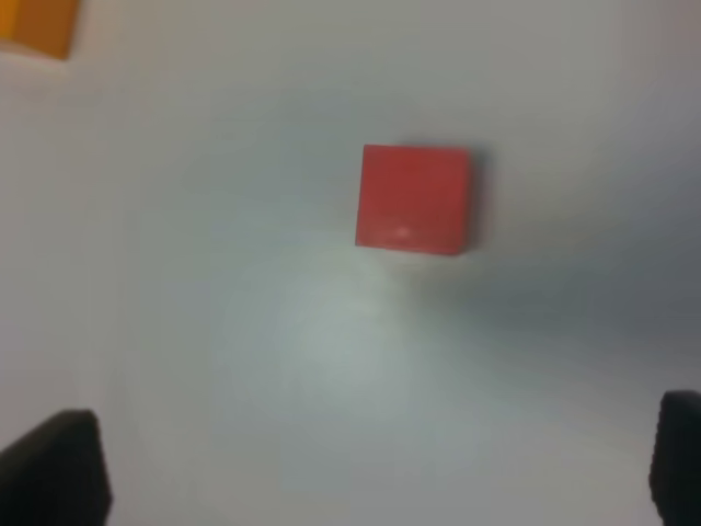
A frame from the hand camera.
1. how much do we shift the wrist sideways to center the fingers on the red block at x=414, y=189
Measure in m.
Right: 0.021 m
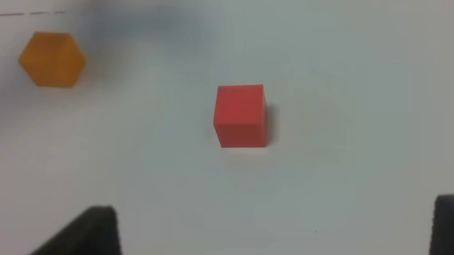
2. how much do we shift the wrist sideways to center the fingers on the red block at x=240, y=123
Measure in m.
Left: 0.014 m
